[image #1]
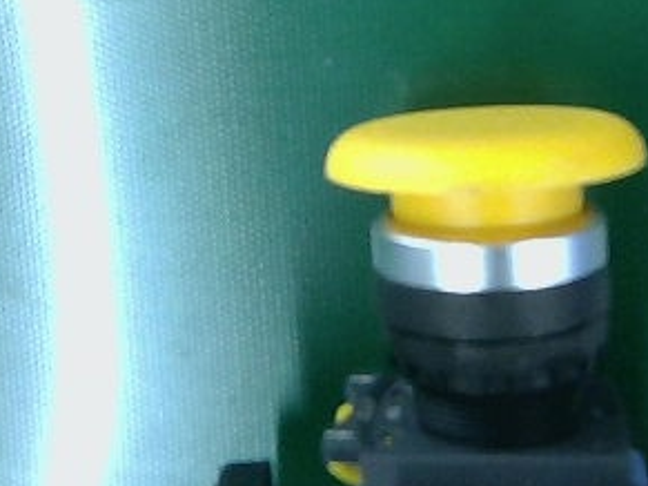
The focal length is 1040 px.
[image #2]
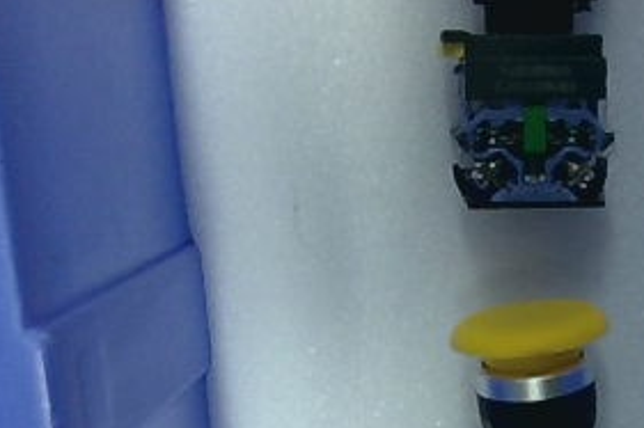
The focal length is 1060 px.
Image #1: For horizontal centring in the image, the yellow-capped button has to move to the left.
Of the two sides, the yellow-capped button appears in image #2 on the right.
